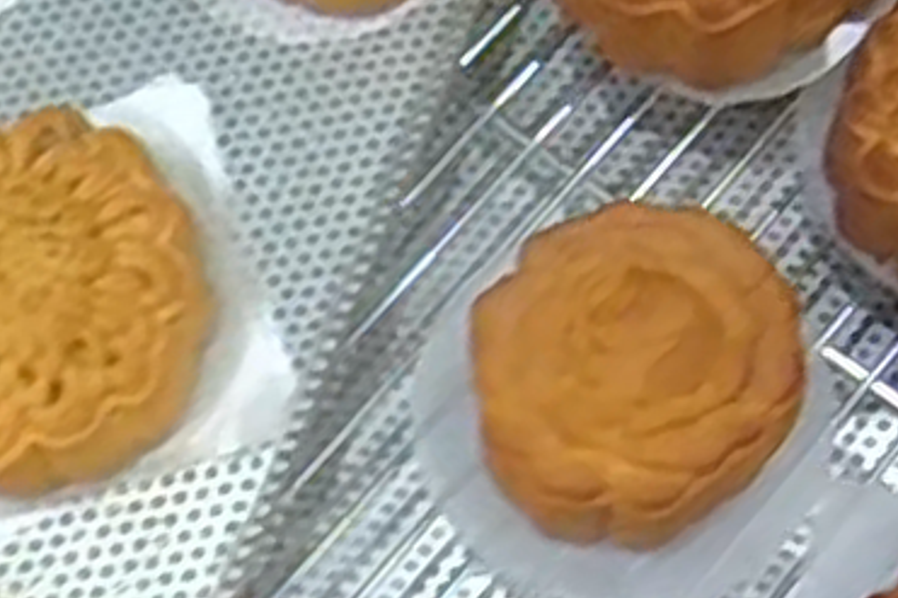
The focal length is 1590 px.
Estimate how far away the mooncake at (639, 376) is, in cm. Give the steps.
Opposite edges: (639, 203), (639, 552)
Real size ~ 7.7 cm
Apparent size = 552 - 203 = 349 px
Depth = focal length * real size / apparent size = 1590 * 7.7 / 349 = 35.1 cm
